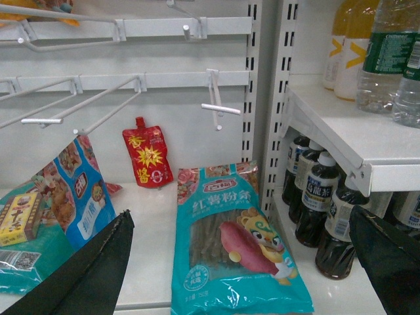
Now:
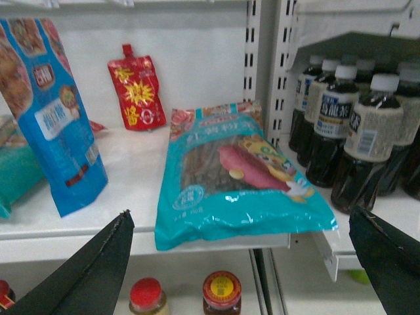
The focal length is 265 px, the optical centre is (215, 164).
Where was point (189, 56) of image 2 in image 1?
[194, 125]
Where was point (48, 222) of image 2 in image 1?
hidden
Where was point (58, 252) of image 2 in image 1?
out of view
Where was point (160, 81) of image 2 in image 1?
[168, 145]
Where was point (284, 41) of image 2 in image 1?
[277, 112]
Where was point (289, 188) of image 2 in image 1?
[277, 270]
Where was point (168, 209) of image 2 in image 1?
[180, 288]
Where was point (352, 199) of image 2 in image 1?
[332, 267]
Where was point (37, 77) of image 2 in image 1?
[77, 189]
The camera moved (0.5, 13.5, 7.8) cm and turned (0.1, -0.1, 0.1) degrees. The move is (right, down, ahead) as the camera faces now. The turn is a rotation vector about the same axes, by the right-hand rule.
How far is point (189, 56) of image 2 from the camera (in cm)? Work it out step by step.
Same point in image 1: (194, 125)
Lens distortion: small
Without the rotation = (194, 125) rotated by (-0.1, 0.1, -0.1) degrees = (194, 126)
Shift in y = 126 - 56 = 70 px
Pixels from centre = 126 - 164 = -38 px
Depth = (focal length * move down - pixels from centre * move ahead) / shift = (265 * 13.5 - (-38) * 7.8) / 70 = (3577.5 - (-296.4)) / 70 = 3873.9 / 70 = 55.3 cm
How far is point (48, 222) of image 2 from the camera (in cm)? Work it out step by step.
Same point in image 1: hidden, so can't triangulate
Estimated depth ≈ 33.7 cm
